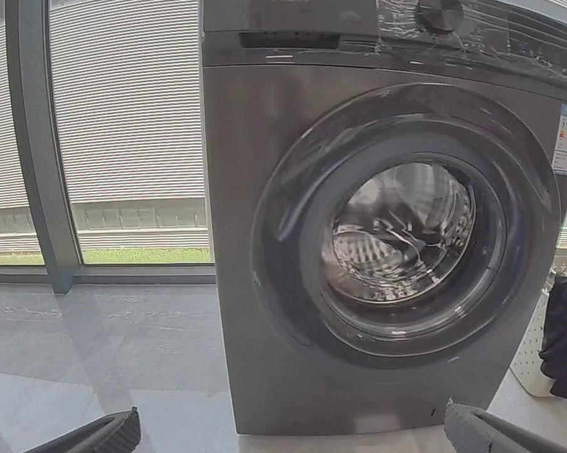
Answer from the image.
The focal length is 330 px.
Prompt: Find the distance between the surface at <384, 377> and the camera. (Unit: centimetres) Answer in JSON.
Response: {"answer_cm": 54.1}

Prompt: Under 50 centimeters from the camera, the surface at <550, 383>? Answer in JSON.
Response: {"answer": false}

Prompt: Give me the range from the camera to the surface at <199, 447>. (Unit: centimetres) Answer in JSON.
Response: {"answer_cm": 61.5}

